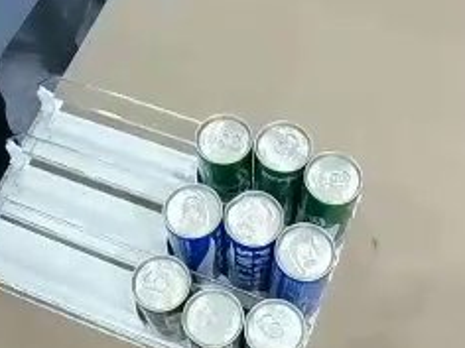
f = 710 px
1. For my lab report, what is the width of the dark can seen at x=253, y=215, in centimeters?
About 4.2 centimeters, judging by the image.
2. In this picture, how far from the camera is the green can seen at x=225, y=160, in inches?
24.5 inches from the camera.
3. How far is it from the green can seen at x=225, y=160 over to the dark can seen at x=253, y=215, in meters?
0.058 meters
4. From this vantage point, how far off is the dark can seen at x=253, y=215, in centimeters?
It's about 60.1 centimeters away.
